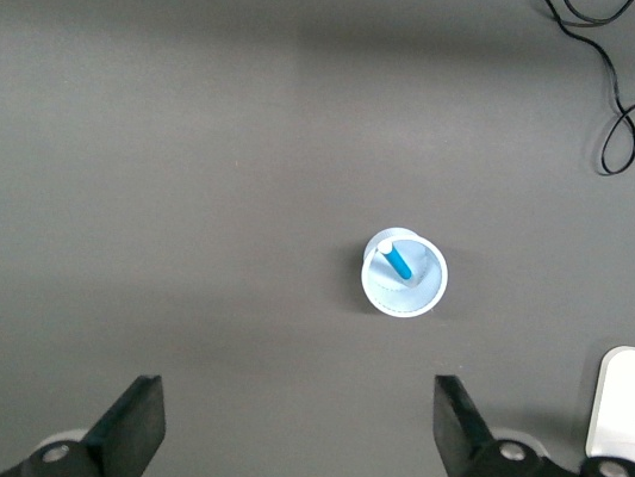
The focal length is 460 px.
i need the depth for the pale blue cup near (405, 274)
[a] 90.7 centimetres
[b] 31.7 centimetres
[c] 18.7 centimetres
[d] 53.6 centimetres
[d] 53.6 centimetres

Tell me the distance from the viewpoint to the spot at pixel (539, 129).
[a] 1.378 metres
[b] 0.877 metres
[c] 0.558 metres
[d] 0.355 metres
[c] 0.558 metres

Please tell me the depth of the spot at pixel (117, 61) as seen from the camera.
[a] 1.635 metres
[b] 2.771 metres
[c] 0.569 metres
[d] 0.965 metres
[c] 0.569 metres

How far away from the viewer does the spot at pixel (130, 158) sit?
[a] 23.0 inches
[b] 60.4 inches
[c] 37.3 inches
[a] 23.0 inches

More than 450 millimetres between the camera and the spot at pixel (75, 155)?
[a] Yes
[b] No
[a] Yes

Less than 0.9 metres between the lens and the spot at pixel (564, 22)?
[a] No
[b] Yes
[b] Yes

